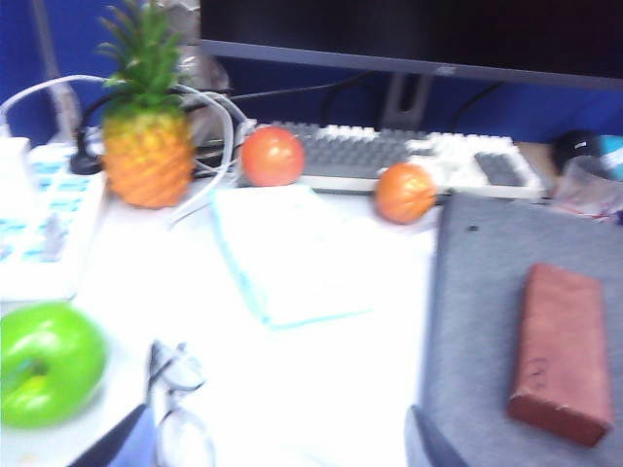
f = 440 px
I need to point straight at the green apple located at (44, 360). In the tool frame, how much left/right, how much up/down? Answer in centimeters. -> 16.8 cm to the left, 12.8 cm down.
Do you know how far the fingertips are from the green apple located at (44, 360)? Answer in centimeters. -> 25.4 cm.
